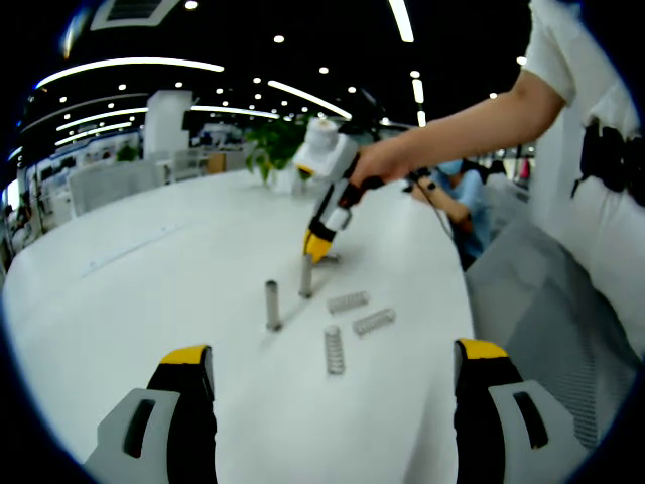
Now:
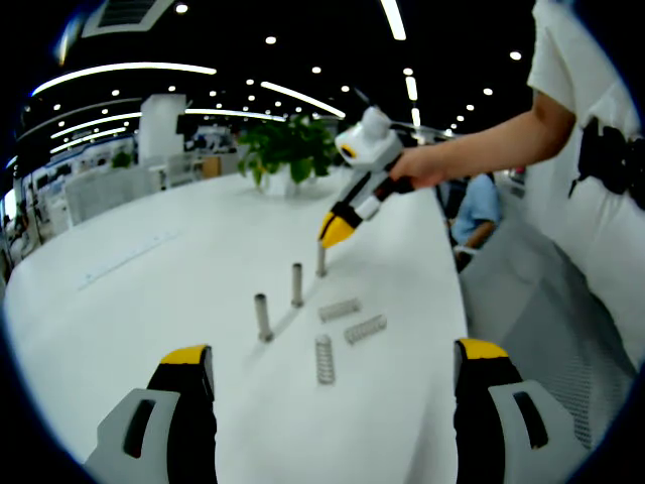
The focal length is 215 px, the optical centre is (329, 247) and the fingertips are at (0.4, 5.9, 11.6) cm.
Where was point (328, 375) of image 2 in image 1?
[337, 365]
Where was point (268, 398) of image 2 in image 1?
[275, 389]
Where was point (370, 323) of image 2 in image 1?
[379, 315]
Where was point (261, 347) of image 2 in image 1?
[269, 337]
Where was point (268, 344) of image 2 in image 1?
[277, 334]
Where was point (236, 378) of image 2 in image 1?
[242, 368]
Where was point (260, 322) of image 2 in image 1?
[269, 311]
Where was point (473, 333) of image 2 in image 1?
[479, 328]
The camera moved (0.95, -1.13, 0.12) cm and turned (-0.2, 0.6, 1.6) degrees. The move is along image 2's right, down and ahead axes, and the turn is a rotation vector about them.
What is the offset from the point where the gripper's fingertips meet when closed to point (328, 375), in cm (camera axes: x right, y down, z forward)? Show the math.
Same point in image 1: (337, 365)
Lens distortion: too large to triangulate
Depth ≈ 17.5 cm
Right of the camera ≈ -0.1 cm
Down from the camera ≈ 11.9 cm
Offset = (right, down, depth) - fingertips = (-0.1, 11.9, 17.5) - (0.4, 5.9, 11.6) = (-0.5, 6.0, 5.9) cm
Between the fingers? no
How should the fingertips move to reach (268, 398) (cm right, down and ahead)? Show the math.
Same point in image 1: (275, 389)
Lens distortion: too large to triangulate
Depth ≈ 14.5 cm
Right of the camera ≈ -5.2 cm
Down from the camera ≈ 13.0 cm
Offset = (right, down, depth) - fingertips = (-5.2, 13.0, 14.5) - (0.4, 5.9, 11.6) = (-5.6, 7.1, 2.9) cm
Between the fingers? no
